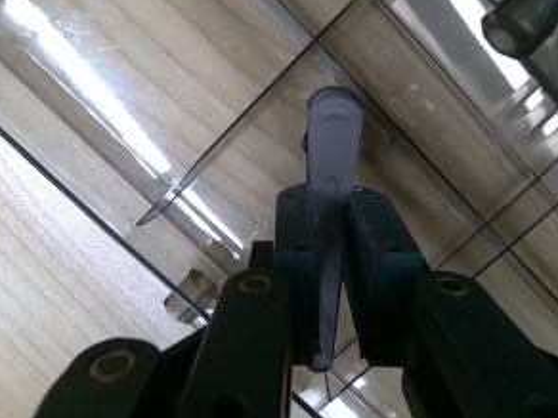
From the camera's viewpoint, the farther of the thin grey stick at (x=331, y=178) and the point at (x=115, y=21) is the point at (x=115, y=21).
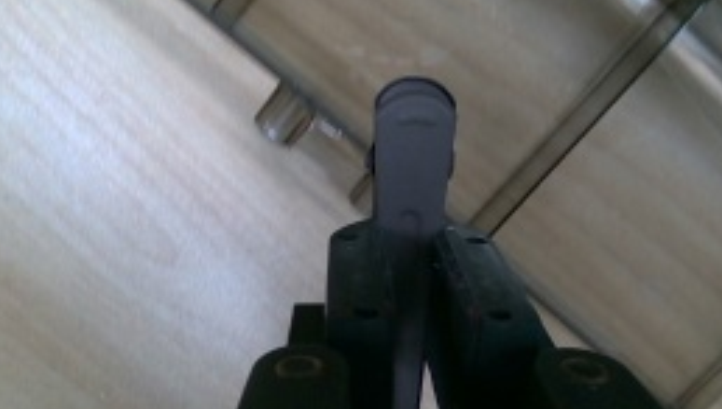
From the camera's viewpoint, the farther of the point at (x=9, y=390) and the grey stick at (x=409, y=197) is the point at (x=9, y=390).
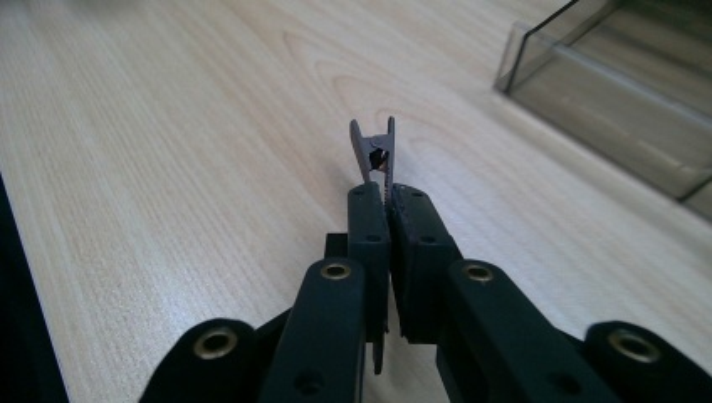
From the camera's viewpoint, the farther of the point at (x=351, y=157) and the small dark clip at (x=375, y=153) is the point at (x=351, y=157).
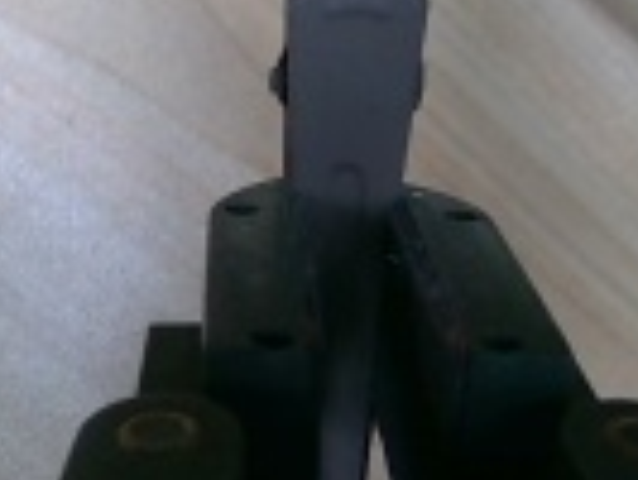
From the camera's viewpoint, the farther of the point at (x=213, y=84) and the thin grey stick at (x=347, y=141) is the point at (x=213, y=84).
